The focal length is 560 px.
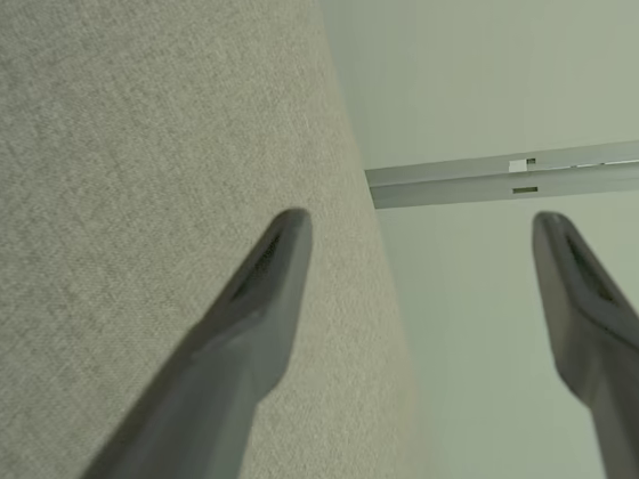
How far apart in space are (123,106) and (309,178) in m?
0.15

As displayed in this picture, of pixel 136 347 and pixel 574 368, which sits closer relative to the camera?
pixel 574 368

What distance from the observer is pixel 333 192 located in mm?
360

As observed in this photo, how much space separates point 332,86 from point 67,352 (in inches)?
10.74

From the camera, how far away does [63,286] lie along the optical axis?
166mm

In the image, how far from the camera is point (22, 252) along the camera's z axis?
155 millimetres

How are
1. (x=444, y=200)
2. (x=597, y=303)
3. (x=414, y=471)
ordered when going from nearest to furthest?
(x=597, y=303)
(x=414, y=471)
(x=444, y=200)

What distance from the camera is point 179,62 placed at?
215 mm

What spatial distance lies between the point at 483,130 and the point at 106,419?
64.1 centimetres

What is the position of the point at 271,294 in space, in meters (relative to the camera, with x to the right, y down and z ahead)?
(-0.007, 0.008, 0.085)

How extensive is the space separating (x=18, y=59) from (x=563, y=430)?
3.626ft

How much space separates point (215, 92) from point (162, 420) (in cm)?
18.7

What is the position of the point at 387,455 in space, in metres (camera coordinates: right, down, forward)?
(0.052, 0.162, 0.428)

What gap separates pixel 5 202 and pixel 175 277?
0.07 m

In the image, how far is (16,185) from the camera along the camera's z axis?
153 millimetres

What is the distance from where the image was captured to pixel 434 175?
0.78 meters

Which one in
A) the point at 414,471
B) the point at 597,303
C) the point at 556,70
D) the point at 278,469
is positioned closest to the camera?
the point at 597,303

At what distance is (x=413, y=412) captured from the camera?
1.740 feet

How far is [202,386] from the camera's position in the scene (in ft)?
0.24

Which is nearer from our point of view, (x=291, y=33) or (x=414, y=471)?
(x=291, y=33)

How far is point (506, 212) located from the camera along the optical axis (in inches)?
31.10

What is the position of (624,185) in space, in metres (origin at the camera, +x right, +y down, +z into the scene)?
(0.413, -0.073, 0.709)

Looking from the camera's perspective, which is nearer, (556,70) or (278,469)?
(278,469)
